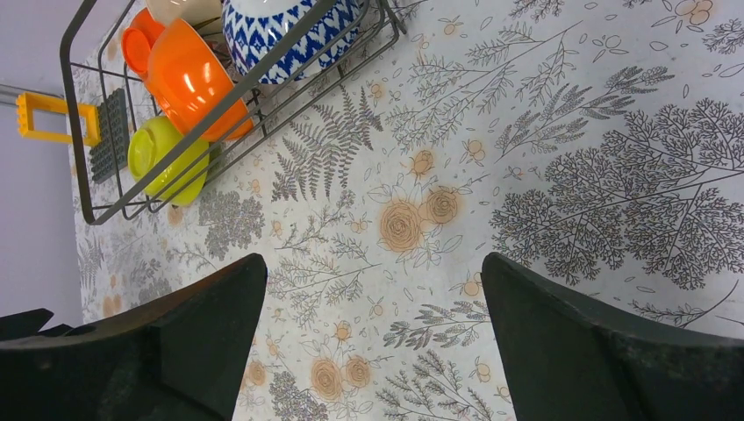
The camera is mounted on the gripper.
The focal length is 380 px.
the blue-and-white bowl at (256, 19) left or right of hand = left
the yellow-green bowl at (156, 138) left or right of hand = left
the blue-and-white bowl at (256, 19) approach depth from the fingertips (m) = 0.199
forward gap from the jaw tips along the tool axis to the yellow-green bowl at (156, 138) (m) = 0.251
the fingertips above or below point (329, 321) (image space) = above
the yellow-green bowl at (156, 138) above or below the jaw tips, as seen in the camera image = above
